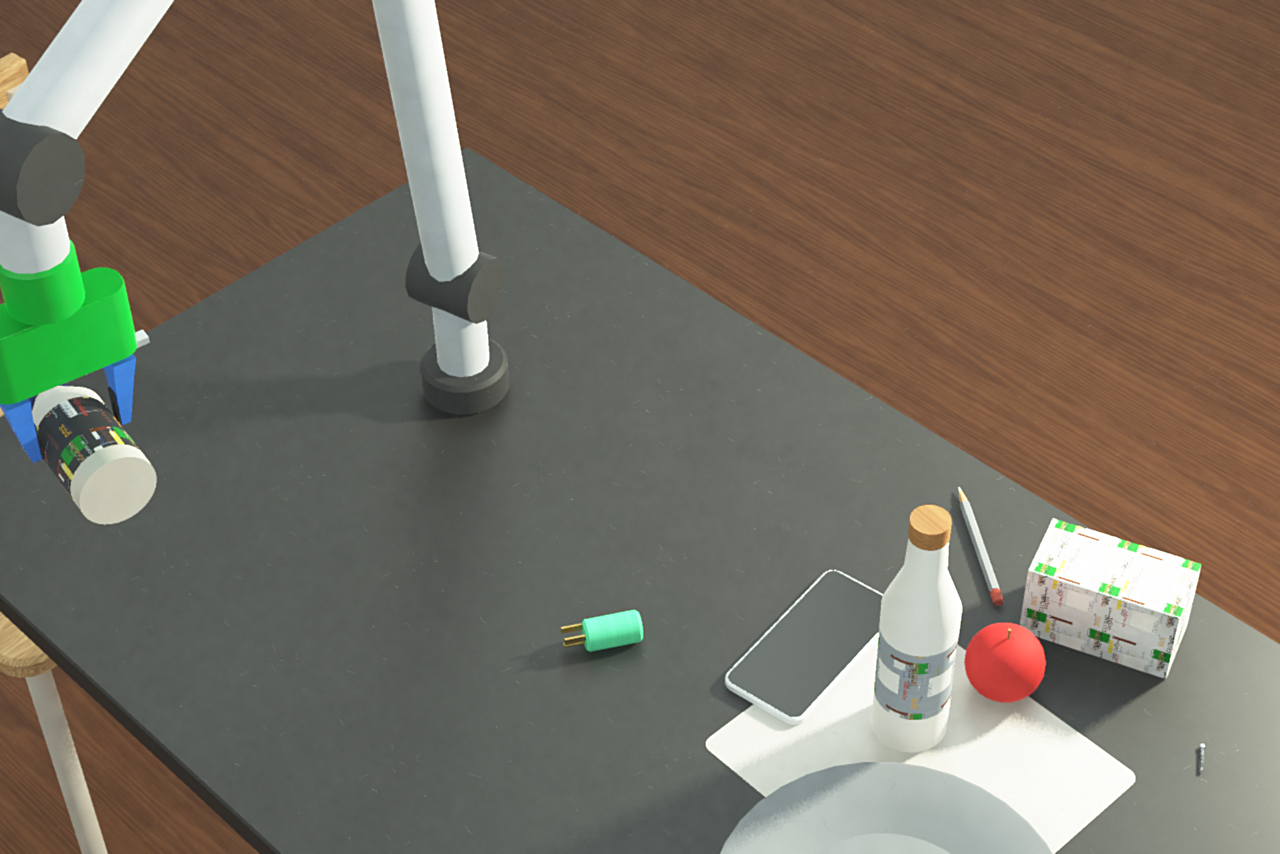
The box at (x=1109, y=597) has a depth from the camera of 1.73 m.
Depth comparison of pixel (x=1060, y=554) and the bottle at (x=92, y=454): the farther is pixel (x=1060, y=554).
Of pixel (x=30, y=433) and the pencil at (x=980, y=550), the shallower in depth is pixel (x=30, y=433).
